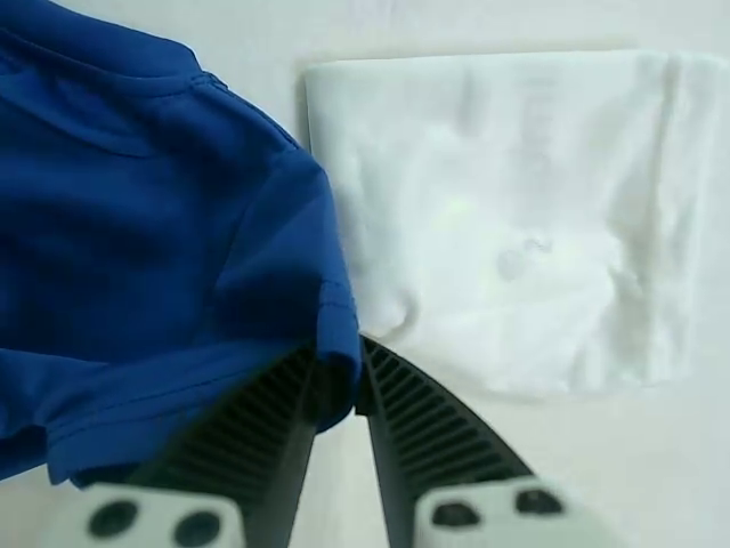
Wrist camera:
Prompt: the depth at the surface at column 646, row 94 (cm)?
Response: roughly 20.8 centimeters

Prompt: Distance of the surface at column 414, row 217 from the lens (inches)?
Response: roughly 7.8 inches

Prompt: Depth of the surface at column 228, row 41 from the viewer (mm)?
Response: roughly 209 millimeters

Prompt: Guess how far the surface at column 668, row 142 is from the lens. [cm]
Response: roughly 21.2 centimeters

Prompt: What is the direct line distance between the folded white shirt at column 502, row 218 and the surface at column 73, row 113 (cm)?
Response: roughly 16.5 centimeters

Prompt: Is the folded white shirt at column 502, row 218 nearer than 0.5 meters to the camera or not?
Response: yes

